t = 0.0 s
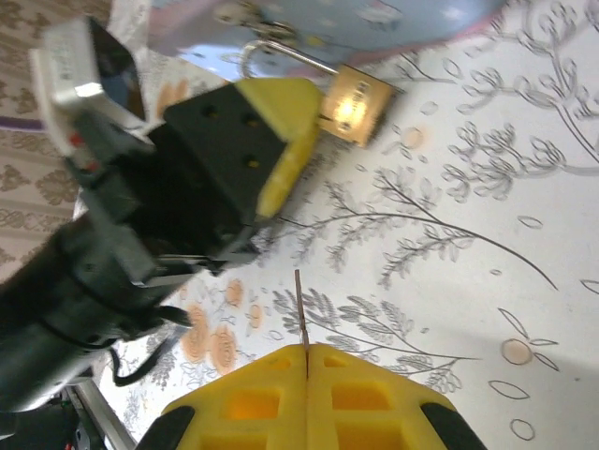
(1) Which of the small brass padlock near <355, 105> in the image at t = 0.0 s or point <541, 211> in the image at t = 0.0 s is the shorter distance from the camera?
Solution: point <541, 211> in the image at t = 0.0 s
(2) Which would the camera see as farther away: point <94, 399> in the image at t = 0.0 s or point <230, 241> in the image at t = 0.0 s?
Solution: point <94, 399> in the image at t = 0.0 s
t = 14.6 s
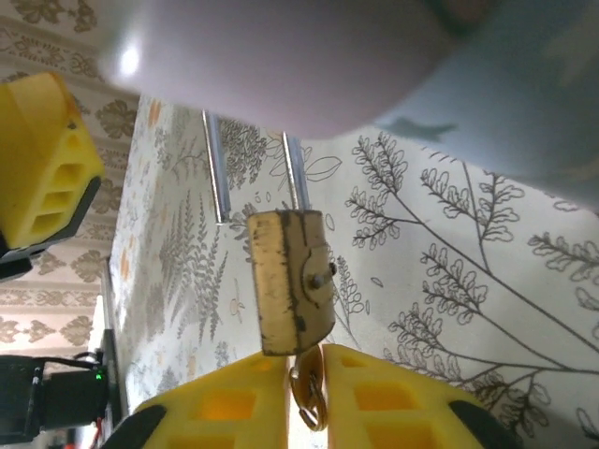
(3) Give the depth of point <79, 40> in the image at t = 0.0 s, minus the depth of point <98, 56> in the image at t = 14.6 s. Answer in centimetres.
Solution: -43.5 centimeters
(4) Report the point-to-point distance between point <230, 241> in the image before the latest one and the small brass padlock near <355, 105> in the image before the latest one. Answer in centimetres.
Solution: approx. 8.0 centimeters
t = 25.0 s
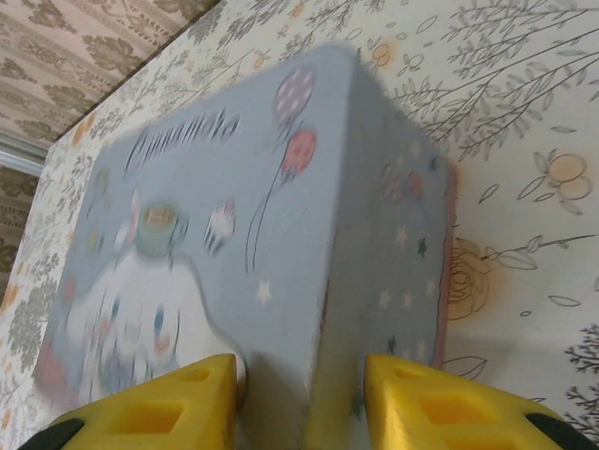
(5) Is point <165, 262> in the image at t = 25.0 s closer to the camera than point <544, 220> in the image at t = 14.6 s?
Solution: no
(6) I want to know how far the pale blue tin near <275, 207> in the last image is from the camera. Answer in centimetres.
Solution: approx. 10.0 centimeters
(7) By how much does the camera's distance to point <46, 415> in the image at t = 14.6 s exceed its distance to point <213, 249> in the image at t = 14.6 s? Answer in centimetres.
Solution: approx. 18.1 centimeters
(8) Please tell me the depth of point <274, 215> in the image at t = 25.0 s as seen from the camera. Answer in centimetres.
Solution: approx. 9.9 centimeters
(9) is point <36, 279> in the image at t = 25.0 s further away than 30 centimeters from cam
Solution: yes
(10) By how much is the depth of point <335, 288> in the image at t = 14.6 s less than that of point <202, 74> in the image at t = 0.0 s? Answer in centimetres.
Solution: 20.8 centimeters
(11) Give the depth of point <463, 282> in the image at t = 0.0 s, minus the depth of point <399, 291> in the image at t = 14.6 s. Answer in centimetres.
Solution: 3.6 centimeters
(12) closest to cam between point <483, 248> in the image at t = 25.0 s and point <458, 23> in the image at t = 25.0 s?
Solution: point <483, 248> in the image at t = 25.0 s
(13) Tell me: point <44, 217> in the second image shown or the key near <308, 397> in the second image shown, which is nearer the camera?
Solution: the key near <308, 397> in the second image shown
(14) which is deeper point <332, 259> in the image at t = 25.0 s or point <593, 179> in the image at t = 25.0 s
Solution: point <593, 179> in the image at t = 25.0 s
